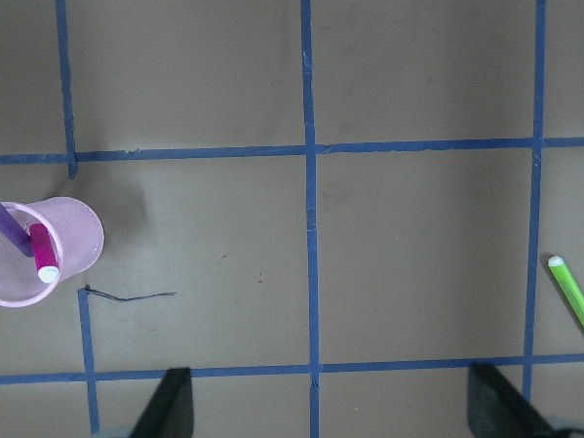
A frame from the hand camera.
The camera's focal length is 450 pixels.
Please report the distance between the lens and the thin dark scribble @ (124, 299). Roughly is fine. Tell me briefly. It's 49 cm away.
Please tell me the depth of the spot at (49, 179) as seen from the camera. Roughly is fine. Tell me briefly. About 47 cm from the camera.
How far away from the viewer does the spot at (285, 258) sit? Roughly is fine. Tell me briefly. Estimated at 48 cm.
what depth is the spot at (386, 370) at
Roughly is fine. Tell me briefly. Approximately 50 cm.
